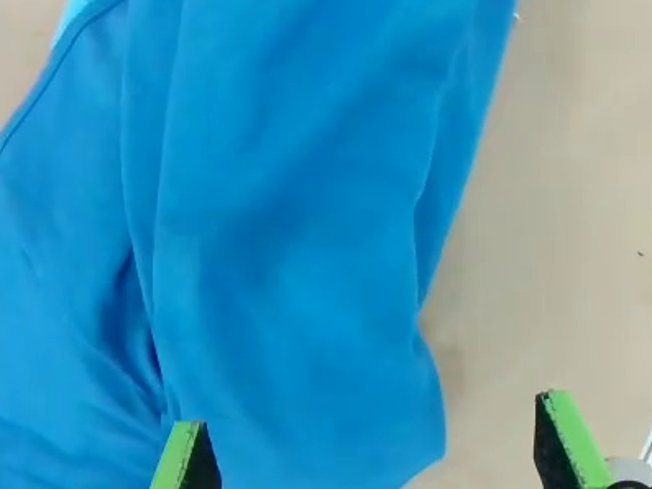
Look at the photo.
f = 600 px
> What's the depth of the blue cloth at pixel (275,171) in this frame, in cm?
It's roughly 18.5 cm from the lens.
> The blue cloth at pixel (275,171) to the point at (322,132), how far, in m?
Somewhere around 0.019 m.
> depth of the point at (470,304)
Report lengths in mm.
Close to 273 mm.
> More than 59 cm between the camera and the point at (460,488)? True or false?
false
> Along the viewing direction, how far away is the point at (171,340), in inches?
I'd say 7.7 in.
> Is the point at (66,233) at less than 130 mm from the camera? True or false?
false
